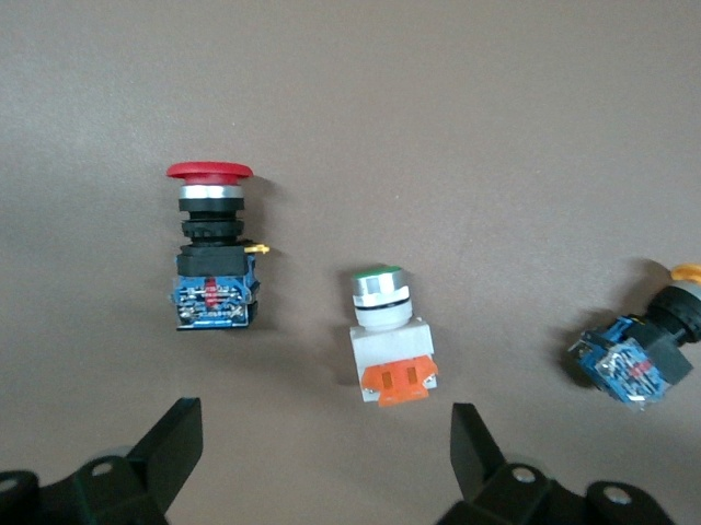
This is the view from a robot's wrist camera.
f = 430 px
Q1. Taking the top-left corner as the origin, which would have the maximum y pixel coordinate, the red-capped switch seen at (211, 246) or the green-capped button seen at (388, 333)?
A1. the green-capped button

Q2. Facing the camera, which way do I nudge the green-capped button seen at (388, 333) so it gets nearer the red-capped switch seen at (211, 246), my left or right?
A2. right

